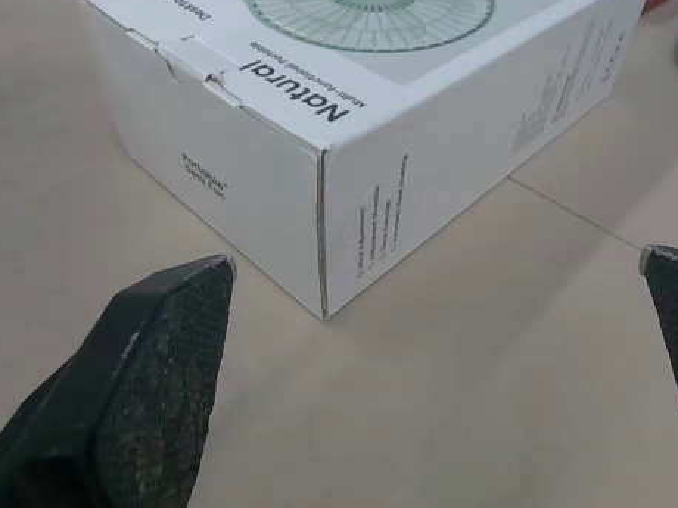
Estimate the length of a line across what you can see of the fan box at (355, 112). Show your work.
Actual size ~ 27.2 cm
Edges: (150, 171), (632, 33)
Apparent size = sqrt((632 - 150)**2 + (171 - 33)**2) = 501 px
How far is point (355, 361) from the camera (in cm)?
22.4
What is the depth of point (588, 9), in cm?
26.8
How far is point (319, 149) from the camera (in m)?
0.178
